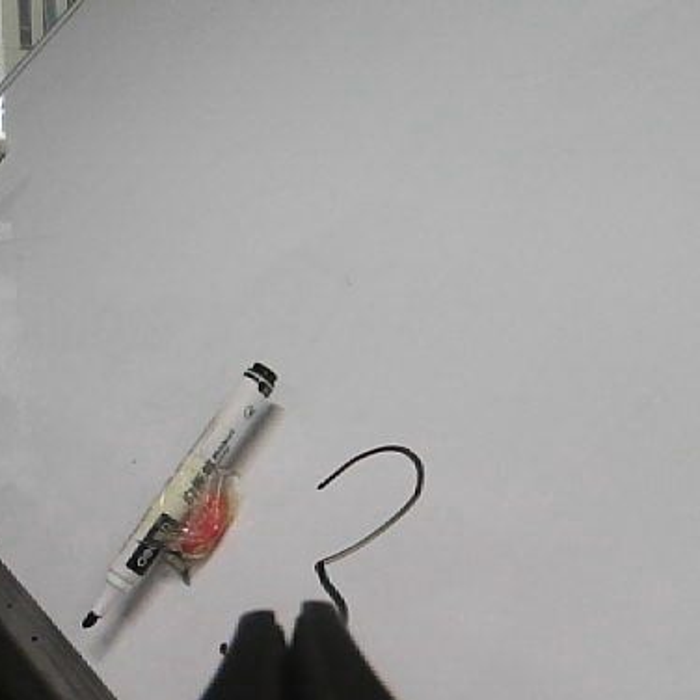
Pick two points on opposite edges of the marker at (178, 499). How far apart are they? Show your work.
Real size ≈ 13.7 cm
Opposite edges: (88, 626), (270, 370)
Size in the image = √((270 - 88)² + (626 - 370)²) = 314 px
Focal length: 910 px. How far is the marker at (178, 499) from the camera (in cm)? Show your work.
Depth = focal length · real size / size in the image = 910 · 13.7 / 314 = 39.7 cm
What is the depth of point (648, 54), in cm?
42.1
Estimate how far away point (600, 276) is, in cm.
36.1
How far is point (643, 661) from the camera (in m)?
0.270
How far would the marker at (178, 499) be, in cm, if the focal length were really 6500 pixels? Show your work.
Depth = focal length · real size / size in the image = 6500 · 13.7 / 314 = 283.6 cm
